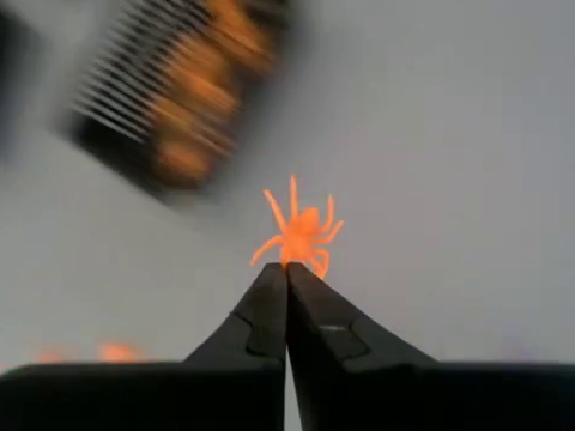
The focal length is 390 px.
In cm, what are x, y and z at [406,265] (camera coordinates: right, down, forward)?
(6.5, 2.7, 21.9)

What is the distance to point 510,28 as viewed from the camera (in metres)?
0.221

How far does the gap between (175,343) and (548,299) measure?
0.701ft

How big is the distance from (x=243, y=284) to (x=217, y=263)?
2.3cm

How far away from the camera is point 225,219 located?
0.843 ft

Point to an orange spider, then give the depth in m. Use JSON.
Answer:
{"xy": [298, 235], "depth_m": 0.240}

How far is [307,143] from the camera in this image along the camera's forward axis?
0.248m

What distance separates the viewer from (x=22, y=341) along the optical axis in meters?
0.297

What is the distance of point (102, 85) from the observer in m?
0.234

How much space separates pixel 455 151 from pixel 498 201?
0.034m

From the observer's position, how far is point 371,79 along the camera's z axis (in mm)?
241

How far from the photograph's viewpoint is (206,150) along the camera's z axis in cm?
25.5

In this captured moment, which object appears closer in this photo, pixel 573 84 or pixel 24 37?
pixel 573 84

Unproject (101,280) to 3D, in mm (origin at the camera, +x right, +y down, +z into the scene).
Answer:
(-142, 50, 282)

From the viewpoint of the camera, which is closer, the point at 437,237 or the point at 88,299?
the point at 437,237

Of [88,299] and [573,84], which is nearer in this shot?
[573,84]

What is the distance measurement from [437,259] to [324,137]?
9.7 centimetres

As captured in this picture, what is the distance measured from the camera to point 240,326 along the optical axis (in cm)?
6.6
